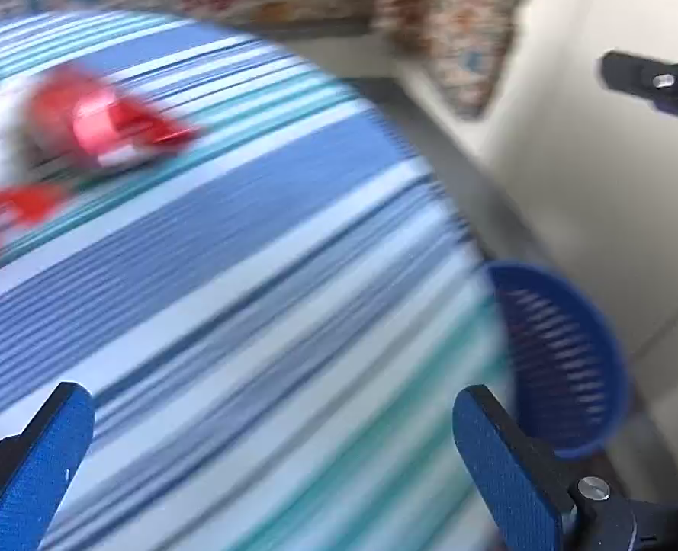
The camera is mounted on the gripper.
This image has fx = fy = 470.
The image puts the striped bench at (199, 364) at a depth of 19.4 cm.
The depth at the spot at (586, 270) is 72.5 cm.
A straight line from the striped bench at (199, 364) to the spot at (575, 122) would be 72.1 cm long.
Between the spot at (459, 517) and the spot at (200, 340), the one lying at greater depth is the spot at (200, 340).
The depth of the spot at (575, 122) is 68.0 cm.
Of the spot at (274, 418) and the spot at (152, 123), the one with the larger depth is the spot at (152, 123).
